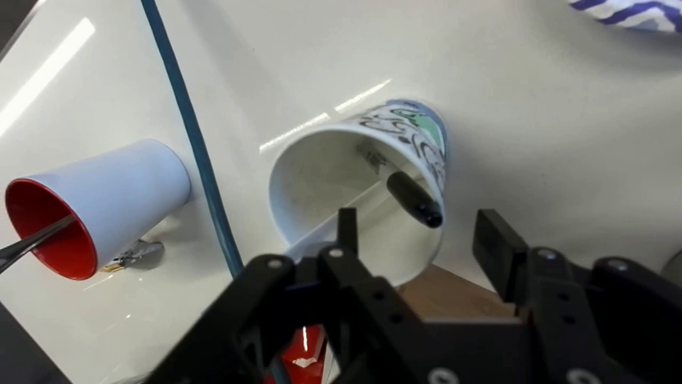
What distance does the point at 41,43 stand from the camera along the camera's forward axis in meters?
0.371

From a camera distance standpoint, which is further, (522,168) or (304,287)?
(522,168)

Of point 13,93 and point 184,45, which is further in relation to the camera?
point 13,93

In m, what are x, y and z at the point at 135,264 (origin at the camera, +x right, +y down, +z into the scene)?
(-0.254, 0.087, 0.477)

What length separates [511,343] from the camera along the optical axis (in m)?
0.089

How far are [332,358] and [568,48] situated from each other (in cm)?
24.6

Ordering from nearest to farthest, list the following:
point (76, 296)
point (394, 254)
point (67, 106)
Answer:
1. point (394, 254)
2. point (67, 106)
3. point (76, 296)

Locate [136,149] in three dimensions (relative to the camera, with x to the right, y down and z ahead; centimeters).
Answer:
(-18.4, -3.9, 34.8)

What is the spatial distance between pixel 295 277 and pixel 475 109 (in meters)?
0.184

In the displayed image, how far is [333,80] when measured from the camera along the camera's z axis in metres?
0.278

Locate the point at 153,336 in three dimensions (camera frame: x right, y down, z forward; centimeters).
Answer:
(-26.3, 19.8, 54.1)

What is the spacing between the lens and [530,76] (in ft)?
0.762

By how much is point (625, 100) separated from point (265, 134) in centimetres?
24.5

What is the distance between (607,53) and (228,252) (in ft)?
0.791

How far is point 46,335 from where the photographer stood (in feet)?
2.241

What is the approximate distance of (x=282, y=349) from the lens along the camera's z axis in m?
0.119

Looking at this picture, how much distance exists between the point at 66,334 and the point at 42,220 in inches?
17.27

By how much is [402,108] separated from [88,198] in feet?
0.767

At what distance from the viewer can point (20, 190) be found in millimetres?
299

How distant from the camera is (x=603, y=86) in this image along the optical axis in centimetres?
22.1

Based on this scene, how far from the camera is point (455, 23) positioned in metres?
0.235

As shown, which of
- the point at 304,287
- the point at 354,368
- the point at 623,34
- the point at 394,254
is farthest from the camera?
the point at 623,34
